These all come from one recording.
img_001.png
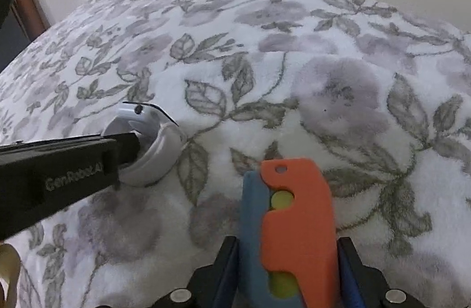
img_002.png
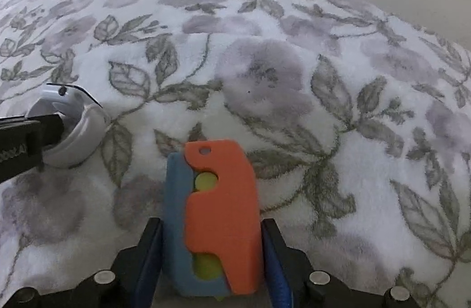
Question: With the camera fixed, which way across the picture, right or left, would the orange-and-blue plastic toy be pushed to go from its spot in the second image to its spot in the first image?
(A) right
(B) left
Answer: (A) right

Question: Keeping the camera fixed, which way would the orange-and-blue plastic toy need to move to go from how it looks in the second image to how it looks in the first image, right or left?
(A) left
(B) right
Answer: (B) right

